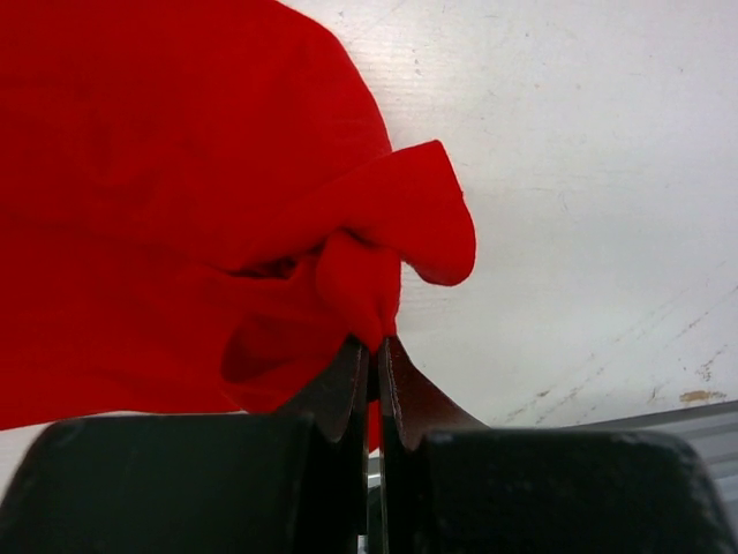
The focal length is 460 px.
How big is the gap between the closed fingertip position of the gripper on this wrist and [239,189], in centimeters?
11.1

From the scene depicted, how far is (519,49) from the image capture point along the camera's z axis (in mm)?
251

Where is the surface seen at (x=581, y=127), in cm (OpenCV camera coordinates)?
(12.3, -9.5, 27.3)

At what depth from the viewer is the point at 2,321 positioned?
22.2 centimetres

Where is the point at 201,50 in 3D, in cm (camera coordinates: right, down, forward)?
(-8.1, -10.7, 20.6)

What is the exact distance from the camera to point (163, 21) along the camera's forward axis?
201 millimetres

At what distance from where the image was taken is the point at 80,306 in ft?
0.74

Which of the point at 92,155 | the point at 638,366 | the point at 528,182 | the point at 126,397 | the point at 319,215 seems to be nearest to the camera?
the point at 319,215

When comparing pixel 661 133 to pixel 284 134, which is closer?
pixel 284 134

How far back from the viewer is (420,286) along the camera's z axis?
27.5 cm

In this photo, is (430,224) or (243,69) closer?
(430,224)

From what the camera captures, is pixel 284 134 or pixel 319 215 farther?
pixel 284 134

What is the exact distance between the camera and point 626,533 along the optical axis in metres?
0.03

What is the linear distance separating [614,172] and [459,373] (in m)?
0.16

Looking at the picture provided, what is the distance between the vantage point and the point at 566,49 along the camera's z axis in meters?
0.26

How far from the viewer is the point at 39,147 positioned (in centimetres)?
20.3

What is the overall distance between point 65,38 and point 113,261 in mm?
100

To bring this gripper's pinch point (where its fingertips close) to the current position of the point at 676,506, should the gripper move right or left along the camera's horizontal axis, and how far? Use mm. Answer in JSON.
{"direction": "right", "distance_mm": 21}

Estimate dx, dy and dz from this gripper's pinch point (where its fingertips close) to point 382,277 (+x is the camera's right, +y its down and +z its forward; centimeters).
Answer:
(0.3, -2.0, 0.3)

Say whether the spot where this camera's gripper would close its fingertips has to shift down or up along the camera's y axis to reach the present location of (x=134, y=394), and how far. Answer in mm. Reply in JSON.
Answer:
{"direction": "down", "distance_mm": 40}

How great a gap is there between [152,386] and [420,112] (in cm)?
20.5

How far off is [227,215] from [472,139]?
14.1cm

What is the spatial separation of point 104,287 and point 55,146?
0.227 ft

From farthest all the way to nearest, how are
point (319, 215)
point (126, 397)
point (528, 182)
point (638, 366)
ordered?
point (638, 366) → point (528, 182) → point (126, 397) → point (319, 215)

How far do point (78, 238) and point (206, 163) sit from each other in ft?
0.24

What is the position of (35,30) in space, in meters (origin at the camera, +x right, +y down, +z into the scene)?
(-0.148, -0.110, 0.194)

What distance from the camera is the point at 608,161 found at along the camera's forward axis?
0.28 m
